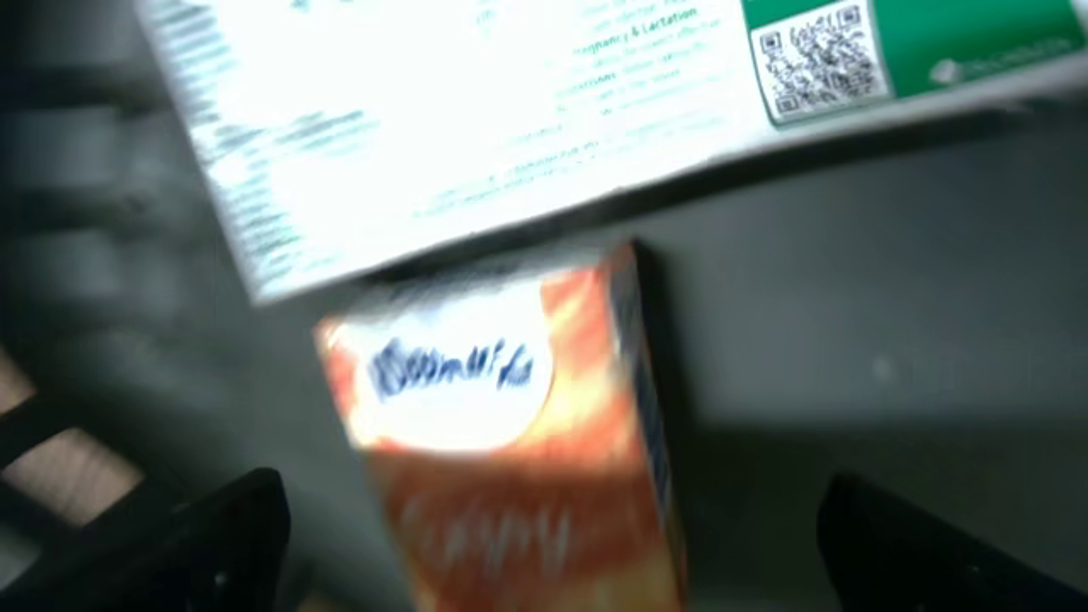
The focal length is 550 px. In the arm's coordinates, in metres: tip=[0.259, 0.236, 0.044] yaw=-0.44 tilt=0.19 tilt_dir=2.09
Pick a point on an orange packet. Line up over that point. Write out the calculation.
Orange packet: pixel (488, 366)
Going straight down, the gripper lands at: (543, 502)
Gap right in the picture ≈ -0.009 m
Gap up in the picture ≈ 0.026 m
Picture right, in the arm's axes = (cos(yaw), sin(yaw)) = (cos(-0.44), sin(-0.44)) = (0.905, -0.426)
Picture up, in the arm's axes = (-sin(yaw), cos(yaw)) = (0.426, 0.905)
Move = gap right · picture right + gap up · picture up = -0.009 · (0.905, -0.426) + 0.026 · (0.426, 0.905) = (0.003, 0.027) m
Target = tip + move = (0.259, 0.236) + (0.003, 0.027) = (0.262, 0.263) m
Distance to move = √(0.003² + 0.027²) = 0.027 m
Lined up to begin with (within 0.02 m)? 0.027 ≥ 0.02, so no
